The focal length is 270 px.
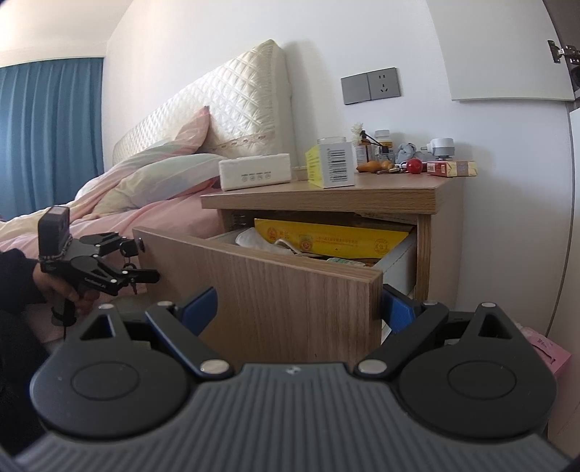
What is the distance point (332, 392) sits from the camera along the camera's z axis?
0.048m

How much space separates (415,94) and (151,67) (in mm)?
1674

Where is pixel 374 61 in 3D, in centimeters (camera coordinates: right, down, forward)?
(22.7, -46.1, 63.7)

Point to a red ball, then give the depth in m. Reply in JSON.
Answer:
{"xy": [414, 165], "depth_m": 0.447}

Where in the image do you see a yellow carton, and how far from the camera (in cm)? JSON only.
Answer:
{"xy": [332, 165], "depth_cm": 30.4}

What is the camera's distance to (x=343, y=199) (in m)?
0.291

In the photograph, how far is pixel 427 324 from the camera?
0.237 feet

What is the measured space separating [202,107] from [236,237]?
2.316ft

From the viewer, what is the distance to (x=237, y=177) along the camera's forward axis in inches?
19.48

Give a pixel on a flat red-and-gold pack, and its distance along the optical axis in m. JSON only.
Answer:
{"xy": [451, 168], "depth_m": 0.319}

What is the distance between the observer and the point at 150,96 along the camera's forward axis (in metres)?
1.463

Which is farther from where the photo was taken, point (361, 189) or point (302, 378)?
point (361, 189)

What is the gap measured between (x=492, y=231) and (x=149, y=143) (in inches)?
60.80

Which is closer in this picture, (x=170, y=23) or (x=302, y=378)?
(x=302, y=378)

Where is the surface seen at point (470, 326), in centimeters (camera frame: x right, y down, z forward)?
(5.5, 3.2, 6.7)

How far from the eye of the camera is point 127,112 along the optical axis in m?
1.787

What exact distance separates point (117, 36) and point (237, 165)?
2.910 metres

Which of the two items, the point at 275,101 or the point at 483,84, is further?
the point at 275,101

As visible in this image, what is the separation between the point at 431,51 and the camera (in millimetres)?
529

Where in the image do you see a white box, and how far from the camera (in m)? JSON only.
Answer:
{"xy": [255, 170], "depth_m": 0.500}

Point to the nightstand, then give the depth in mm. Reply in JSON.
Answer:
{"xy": [326, 198], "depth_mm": 304}

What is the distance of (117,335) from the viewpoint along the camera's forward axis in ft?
0.208

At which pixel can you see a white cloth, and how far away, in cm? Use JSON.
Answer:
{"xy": [253, 239], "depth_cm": 43.0}
